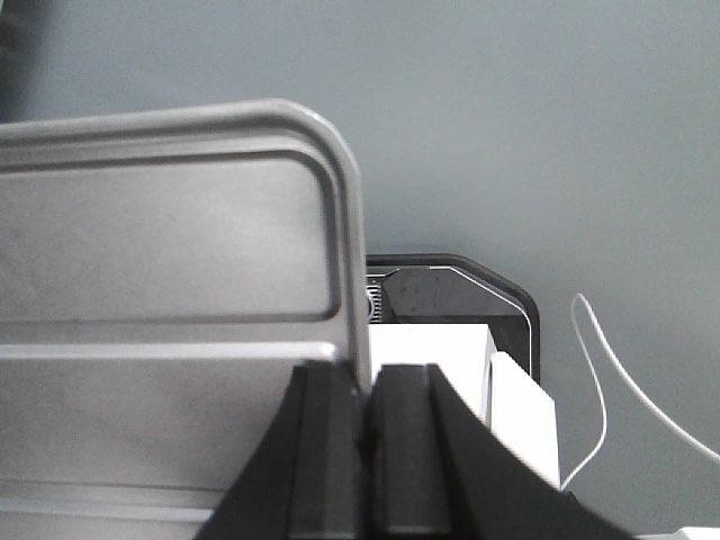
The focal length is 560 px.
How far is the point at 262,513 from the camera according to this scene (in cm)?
7.3

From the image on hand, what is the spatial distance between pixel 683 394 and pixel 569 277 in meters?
0.47

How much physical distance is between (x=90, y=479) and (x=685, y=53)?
1070mm

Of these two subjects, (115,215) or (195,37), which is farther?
(195,37)

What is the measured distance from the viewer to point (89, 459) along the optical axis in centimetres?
14.1

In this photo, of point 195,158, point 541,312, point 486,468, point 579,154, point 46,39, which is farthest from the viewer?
point 46,39

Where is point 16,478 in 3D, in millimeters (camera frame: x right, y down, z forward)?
(-90, 60, 146)

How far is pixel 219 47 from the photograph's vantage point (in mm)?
1437

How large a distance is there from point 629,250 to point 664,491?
2.588 feet

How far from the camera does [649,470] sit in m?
1.31

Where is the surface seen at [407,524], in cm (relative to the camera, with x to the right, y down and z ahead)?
(0.7, 3.9, 8.0)

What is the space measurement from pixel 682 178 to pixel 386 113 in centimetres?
49.9

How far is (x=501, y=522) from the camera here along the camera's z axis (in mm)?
68

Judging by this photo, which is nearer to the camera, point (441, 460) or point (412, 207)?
point (441, 460)

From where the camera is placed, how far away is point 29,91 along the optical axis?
1.74m

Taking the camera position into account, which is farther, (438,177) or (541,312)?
(541,312)

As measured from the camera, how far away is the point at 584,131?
86.8cm

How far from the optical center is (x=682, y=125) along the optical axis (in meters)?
0.91

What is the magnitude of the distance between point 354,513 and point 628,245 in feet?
3.08

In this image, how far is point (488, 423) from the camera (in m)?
0.78

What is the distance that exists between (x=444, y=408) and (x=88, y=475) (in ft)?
0.33

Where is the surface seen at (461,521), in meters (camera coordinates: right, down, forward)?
(0.013, 0.035, 0.074)

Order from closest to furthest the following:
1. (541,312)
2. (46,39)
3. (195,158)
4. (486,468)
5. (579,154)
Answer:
(486,468)
(195,158)
(579,154)
(541,312)
(46,39)
